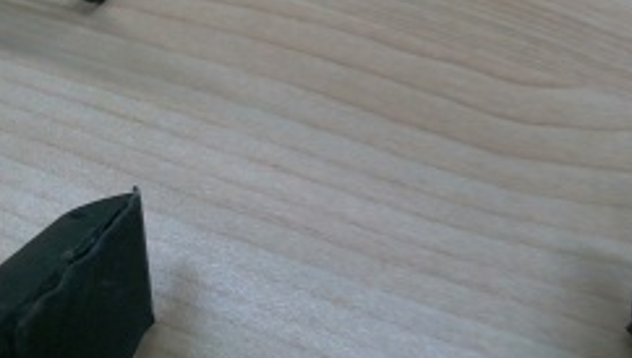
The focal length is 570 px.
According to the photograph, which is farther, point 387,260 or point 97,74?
point 97,74

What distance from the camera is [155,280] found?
107 mm

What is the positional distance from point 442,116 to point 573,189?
30 mm

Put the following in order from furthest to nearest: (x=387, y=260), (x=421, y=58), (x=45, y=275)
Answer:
(x=421, y=58)
(x=387, y=260)
(x=45, y=275)

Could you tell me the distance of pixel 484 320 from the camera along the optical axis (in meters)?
0.10

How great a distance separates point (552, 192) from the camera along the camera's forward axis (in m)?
0.11

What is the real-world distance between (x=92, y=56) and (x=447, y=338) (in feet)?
0.32

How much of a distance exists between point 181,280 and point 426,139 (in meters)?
0.06

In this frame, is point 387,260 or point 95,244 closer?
point 95,244

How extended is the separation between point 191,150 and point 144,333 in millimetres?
38

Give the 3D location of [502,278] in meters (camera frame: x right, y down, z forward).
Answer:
(0.035, 0.018, 0.104)

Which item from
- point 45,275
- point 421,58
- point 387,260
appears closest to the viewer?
point 45,275

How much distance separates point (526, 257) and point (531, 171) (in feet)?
0.06

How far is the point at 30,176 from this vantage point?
0.12 metres

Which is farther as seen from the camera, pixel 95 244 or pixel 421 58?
pixel 421 58

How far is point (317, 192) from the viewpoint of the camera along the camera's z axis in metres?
0.11

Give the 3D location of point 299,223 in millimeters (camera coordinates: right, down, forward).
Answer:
(-3, 9, 111)

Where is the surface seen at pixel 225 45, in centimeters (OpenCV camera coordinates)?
(-2.0, -3.0, 13.1)

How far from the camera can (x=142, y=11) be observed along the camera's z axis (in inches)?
5.38

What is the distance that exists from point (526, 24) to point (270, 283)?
0.08 m

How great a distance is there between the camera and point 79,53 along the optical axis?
0.433 feet

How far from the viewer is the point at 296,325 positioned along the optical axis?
102 millimetres

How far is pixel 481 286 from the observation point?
0.10 m
